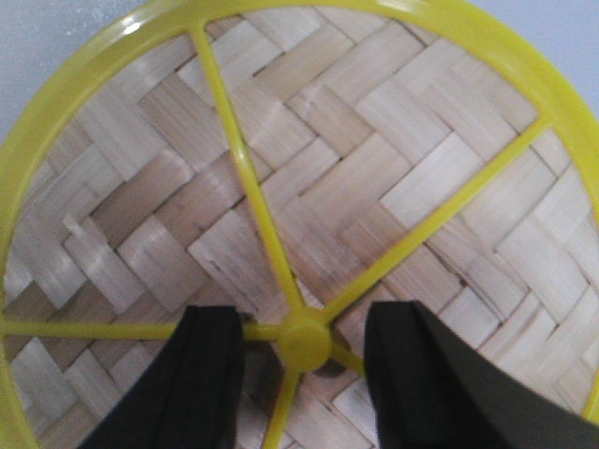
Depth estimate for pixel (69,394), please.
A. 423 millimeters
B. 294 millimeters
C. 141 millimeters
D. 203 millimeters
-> C.
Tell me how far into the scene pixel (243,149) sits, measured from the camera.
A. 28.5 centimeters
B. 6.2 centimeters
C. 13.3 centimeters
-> C.
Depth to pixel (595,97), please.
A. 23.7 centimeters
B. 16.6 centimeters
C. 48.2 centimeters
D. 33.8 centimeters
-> B.
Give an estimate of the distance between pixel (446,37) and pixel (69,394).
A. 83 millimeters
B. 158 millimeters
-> B.
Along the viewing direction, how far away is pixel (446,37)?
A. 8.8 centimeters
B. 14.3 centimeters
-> B.
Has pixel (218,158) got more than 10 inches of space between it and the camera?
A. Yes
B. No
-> B.
